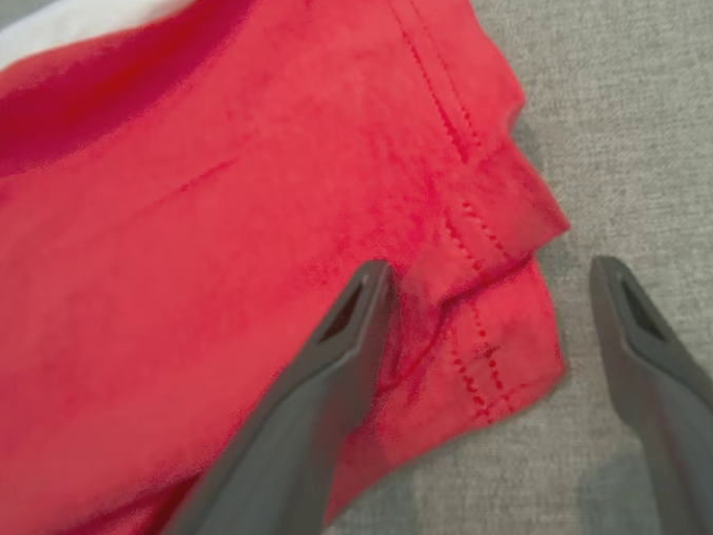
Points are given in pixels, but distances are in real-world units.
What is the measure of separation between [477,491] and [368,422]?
24 millimetres

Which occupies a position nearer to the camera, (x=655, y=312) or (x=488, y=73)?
(x=655, y=312)

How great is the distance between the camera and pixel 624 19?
4.53 inches

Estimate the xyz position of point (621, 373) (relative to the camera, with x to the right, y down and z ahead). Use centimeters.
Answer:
(4.2, 1.7, 7.8)

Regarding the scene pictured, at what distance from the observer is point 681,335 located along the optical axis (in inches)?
3.40

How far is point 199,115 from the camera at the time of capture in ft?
0.48

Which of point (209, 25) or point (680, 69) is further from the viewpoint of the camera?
point (209, 25)

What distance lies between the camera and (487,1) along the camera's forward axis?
135 millimetres

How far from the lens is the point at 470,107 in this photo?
11.0cm

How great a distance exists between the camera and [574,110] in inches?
4.38

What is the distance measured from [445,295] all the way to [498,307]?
1.0 centimetres

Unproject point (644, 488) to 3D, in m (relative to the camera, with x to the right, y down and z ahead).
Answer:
(0.048, 0.038, 0.081)

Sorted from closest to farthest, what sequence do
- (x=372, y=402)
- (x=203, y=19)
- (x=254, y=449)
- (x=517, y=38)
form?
(x=254, y=449) → (x=372, y=402) → (x=517, y=38) → (x=203, y=19)

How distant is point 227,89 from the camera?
147 mm

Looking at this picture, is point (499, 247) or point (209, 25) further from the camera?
point (209, 25)

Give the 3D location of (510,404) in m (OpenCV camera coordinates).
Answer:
(0.028, 0.026, 0.094)

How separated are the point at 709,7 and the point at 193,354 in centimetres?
14.5

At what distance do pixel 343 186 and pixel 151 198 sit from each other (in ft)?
0.17

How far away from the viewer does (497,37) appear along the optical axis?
0.13 m

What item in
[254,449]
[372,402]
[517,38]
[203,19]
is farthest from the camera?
[203,19]

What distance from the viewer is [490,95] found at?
109 millimetres

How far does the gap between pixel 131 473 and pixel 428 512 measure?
59 millimetres
